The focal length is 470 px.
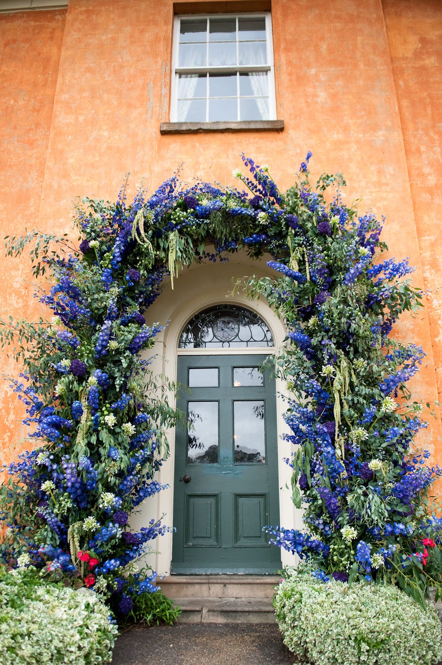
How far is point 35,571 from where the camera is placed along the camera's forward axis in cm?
304

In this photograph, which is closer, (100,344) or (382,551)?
(382,551)

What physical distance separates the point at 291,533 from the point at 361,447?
768mm

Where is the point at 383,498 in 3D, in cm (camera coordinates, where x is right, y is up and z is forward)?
(109, -111, 316)

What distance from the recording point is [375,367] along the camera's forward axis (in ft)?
11.2

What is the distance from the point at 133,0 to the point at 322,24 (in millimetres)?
2135

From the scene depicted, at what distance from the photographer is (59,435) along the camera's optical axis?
330cm

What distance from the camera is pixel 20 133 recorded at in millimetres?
4996

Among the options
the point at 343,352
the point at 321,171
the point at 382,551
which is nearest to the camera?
the point at 382,551

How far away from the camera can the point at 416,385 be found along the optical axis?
391 centimetres

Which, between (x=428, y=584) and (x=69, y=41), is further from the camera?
(x=69, y=41)

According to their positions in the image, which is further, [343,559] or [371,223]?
[371,223]

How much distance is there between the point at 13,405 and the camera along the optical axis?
4.06 meters

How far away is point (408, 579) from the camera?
2.96 metres

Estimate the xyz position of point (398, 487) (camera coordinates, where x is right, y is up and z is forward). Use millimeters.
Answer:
(1177, -1024, 3107)

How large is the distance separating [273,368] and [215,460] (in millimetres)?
1042

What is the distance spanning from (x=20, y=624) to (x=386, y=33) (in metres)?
6.23

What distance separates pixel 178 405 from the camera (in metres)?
4.55

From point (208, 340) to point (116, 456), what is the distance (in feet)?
6.10

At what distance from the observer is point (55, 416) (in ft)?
10.8

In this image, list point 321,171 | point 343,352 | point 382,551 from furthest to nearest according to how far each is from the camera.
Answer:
point 321,171 > point 343,352 > point 382,551

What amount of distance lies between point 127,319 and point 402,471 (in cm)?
235

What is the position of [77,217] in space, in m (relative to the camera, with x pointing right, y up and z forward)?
(-1.30, 1.04, 4.23)
